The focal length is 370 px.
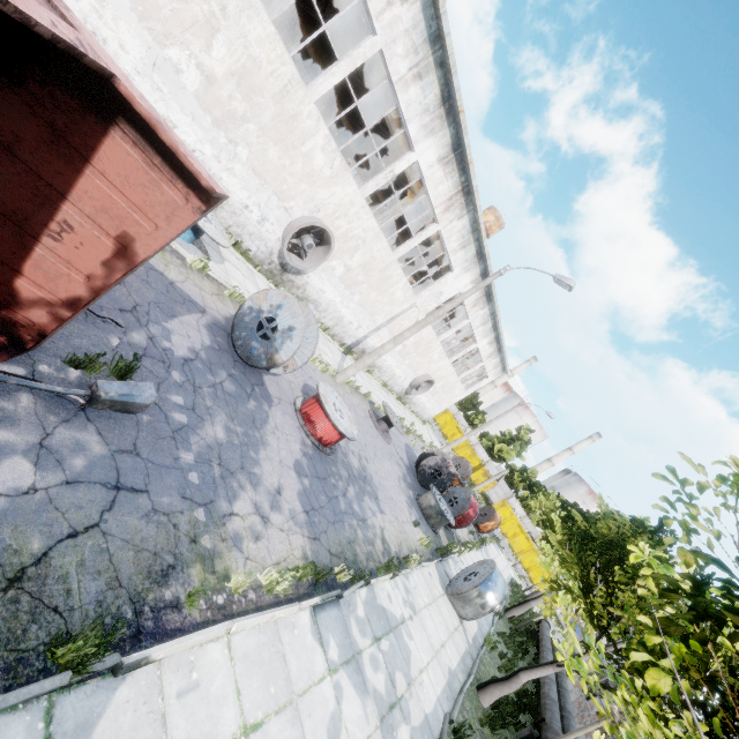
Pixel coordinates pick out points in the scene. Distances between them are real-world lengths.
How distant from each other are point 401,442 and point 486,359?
15.0 metres

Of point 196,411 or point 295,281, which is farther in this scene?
point 295,281

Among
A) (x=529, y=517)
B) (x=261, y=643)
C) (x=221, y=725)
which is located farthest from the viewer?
(x=529, y=517)

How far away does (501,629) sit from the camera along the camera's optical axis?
17.4 meters

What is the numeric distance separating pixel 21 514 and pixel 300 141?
42.5 ft

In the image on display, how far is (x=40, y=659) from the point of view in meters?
3.05

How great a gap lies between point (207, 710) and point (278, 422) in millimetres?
5911

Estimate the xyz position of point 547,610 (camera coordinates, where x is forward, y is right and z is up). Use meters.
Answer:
(10.50, 5.07, -6.84)

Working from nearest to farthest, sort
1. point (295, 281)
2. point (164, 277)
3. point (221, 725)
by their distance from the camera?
1. point (221, 725)
2. point (164, 277)
3. point (295, 281)

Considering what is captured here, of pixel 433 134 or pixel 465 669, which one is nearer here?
pixel 465 669

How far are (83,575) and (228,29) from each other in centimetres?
1262

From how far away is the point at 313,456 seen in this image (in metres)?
10.0

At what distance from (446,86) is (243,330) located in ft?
37.8

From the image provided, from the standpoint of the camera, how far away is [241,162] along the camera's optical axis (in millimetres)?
12359

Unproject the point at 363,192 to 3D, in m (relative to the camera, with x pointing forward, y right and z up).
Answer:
(15.09, -0.26, 7.24)

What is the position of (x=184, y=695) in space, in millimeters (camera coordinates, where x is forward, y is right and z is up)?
(3836, -1924, -3386)

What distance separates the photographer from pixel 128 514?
4438 millimetres

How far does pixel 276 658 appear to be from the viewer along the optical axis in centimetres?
513

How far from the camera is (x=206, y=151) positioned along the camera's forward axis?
11.7 m

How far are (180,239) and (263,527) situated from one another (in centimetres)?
827

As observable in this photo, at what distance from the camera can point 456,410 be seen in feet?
195

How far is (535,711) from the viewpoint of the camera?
536 inches

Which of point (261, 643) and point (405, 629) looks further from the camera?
point (405, 629)
